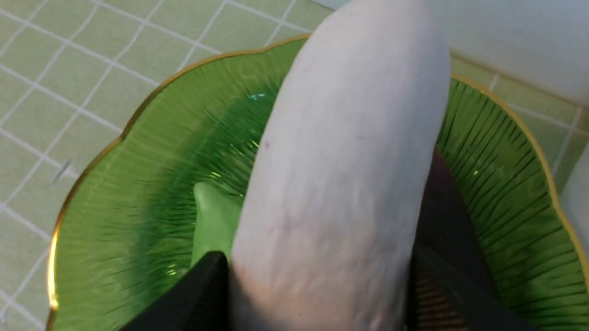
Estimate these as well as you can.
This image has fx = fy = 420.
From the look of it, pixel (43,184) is 27.5 cm from the camera.
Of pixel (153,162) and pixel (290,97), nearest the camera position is pixel (290,97).
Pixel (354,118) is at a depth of 9.6 cm.
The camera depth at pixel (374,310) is 9.2 cm.
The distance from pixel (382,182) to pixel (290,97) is 3.2 cm.
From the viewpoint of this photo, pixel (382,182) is 9.5 cm away.
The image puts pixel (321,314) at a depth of 8.9 cm.
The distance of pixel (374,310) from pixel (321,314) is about 1.2 cm.
